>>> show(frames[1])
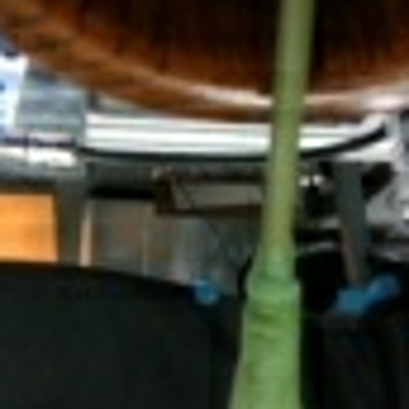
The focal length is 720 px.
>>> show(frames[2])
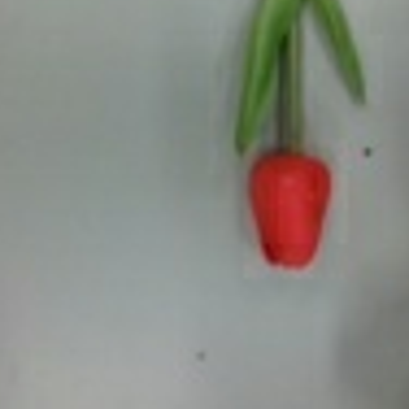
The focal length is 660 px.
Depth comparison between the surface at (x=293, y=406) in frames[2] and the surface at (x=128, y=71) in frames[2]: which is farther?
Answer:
the surface at (x=293, y=406) in frames[2]
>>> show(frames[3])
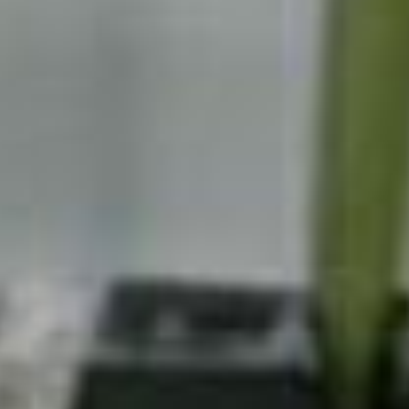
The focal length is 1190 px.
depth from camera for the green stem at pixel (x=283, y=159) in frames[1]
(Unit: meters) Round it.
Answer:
0.08 metres
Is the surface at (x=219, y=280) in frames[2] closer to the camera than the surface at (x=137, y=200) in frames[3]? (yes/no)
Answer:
no
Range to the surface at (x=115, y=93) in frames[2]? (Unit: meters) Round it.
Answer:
0.27 metres
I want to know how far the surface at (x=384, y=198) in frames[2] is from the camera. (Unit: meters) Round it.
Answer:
0.28 metres
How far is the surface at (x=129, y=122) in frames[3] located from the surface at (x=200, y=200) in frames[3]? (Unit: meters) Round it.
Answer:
0.01 metres
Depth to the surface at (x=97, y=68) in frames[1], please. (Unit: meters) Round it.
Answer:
0.09 metres
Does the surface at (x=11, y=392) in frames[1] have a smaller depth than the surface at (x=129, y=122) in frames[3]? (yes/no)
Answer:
no
